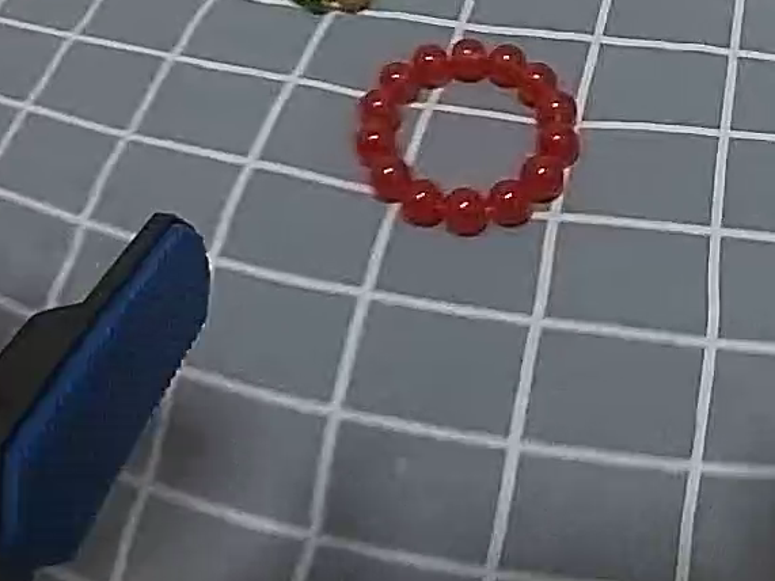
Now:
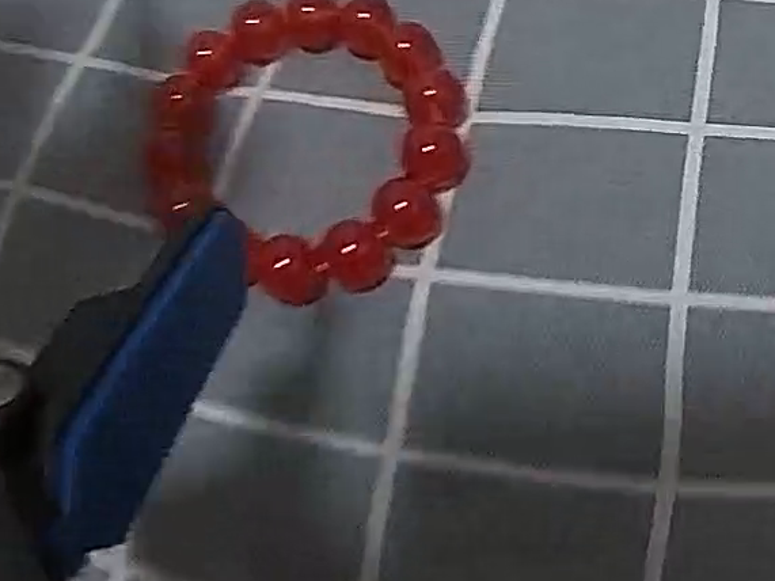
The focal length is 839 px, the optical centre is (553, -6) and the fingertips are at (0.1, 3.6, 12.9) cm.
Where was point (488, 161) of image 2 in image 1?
[591, 150]
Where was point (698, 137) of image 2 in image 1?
[725, 139]
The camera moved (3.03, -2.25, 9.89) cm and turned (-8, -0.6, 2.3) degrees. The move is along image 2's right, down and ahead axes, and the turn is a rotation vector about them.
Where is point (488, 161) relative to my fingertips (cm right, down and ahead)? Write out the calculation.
Same point in image 1: (591, 150)
Lens distortion: small
With the camera's turn undone = (591, 150) rotated by (8, 0.6, -2.3) degrees = (603, 29)
Disparity in y = 29 - 161 = -132 px
Pixels from centre = 29 - (-6) = 35 px
Depth = (focal length · move down - pixels from centre · move ahead) / disparity = (839 · (-2.25) - 35 · 9.89) / (-132) = (-1887.75 - 346.15) / (-132) = -2233.9 / (-132) = 16.9 cm
Right of the camera = (x - centre x) · depth / focal length = (488 - 553) · 16.9 / 839 = -1.3 cm
Down from the camera = (y - centre y) · depth / focal length = (161 - (-6)) · 16.9 / 839 = 3.4 cm
From the fingertips = (right, down, depth) - fingertips = (-1.3, 3.4, 16.9) - (0.1, 3.6, 12.9) = (-1.4, -0.2, 4.0) cm
If I closed now, would that point be between the fingertips? no
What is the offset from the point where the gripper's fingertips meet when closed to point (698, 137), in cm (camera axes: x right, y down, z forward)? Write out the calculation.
Same point in image 1: (725, 139)
Lens distortion: small
With the camera's turn undone = (725, 139) rotated by (8, 0.6, -2.3) degrees = (735, 14)
Disparity in y = 14 - 137 = -123 px
Pixels from centre = 14 - (-6) = 20 px
Depth = (focal length · move down - pixels from centre · move ahead) / disparity = (839 · (-2.25) - 20 · 9.89) / (-123) = (-1887.75 - 197.8) / (-123) = -2085.55 / (-123) = 17.0 cm
Right of the camera = (x - centre x) · depth / focal length = (698 - 553) · 17.0 / 839 = 2.9 cm
Down from the camera = (y - centre y) · depth / focal length = (137 - (-6)) · 17.0 / 839 = 2.9 cm
From the fingertips = (right, down, depth) - fingertips = (2.9, 2.9, 17.0) - (0.1, 3.6, 12.9) = (2.8, -0.7, 4.1) cm
If I closed now, would that point be between the fingertips? no
